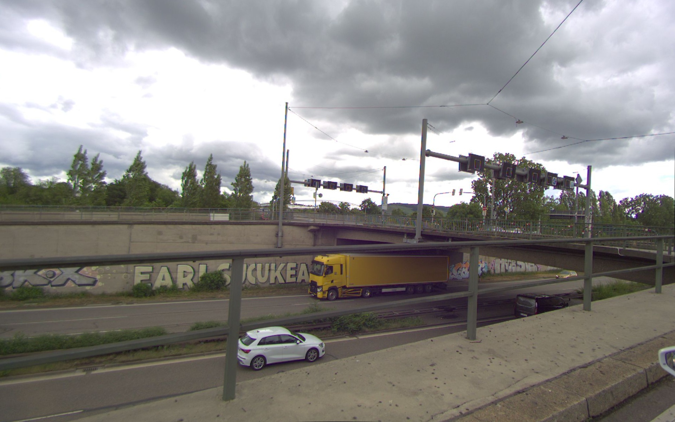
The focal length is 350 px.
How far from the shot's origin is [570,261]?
1781 cm

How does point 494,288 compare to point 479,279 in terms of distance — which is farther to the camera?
point 479,279

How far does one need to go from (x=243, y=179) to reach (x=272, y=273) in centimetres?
1501

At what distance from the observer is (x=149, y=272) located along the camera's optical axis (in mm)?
29590

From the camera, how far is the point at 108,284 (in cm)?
2810

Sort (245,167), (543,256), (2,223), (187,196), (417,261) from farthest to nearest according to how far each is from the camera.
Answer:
(245,167) > (187,196) > (417,261) > (2,223) > (543,256)

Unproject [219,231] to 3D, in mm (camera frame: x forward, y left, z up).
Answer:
(32496, 11335, -1607)

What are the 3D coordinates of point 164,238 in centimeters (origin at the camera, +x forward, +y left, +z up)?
(3016, 1532, -205)

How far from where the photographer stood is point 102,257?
2792 cm

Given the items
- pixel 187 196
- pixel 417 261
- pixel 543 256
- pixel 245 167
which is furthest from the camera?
pixel 245 167

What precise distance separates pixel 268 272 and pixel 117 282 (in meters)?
12.8

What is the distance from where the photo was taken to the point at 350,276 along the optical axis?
3257cm

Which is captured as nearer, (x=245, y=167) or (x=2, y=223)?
(x=2, y=223)

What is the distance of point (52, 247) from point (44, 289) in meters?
3.02

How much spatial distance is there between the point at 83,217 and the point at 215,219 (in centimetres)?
1257

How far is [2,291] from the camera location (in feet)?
60.6

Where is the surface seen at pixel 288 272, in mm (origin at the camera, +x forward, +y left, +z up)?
(35975, 5411, -5918)

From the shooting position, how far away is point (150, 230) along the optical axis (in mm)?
29628

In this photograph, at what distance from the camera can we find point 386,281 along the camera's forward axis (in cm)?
3477

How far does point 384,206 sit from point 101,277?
151 feet

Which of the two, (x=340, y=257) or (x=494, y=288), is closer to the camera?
(x=340, y=257)

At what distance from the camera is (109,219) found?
28.1 m

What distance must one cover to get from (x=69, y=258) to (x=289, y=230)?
18.3 meters
